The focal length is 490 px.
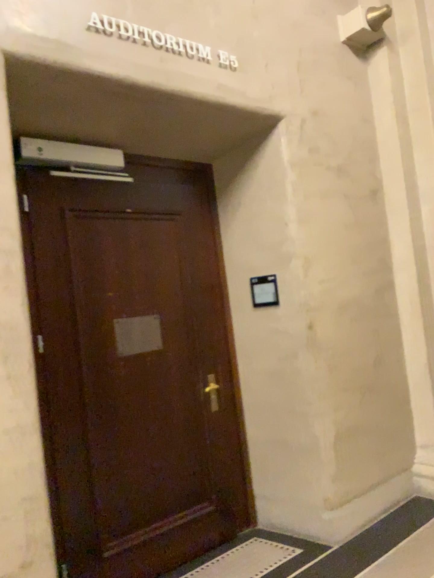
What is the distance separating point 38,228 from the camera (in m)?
2.60

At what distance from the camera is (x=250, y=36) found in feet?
9.73

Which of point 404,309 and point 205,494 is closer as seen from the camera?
point 205,494

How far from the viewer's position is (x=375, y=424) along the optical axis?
3.40 m

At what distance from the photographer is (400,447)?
3.57 metres

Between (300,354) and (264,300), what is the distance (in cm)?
42

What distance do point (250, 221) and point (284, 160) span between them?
45cm

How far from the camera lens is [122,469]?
2768 mm

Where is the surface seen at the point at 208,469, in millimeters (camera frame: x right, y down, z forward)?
(-64, 1188, 3160)

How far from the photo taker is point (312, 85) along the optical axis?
3.30 metres

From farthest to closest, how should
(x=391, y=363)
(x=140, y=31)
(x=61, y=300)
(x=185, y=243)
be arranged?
(x=391, y=363), (x=185, y=243), (x=61, y=300), (x=140, y=31)

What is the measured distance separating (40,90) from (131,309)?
50.3 inches

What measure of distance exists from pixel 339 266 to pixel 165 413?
59.4 inches

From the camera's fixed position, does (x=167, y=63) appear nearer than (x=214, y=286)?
Yes

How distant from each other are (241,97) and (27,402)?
80.9 inches

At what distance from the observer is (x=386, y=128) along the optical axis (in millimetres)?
3631

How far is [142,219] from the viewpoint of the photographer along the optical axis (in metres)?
3.04

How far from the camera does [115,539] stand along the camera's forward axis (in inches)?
106

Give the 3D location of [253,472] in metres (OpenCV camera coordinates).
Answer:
(0.24, 1.27, 3.34)

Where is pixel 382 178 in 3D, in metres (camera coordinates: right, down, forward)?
(1.23, -0.82, 3.65)

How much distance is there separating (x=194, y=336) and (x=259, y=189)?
106 centimetres

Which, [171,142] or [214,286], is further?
[214,286]

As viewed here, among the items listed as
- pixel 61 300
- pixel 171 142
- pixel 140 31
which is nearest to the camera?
pixel 140 31
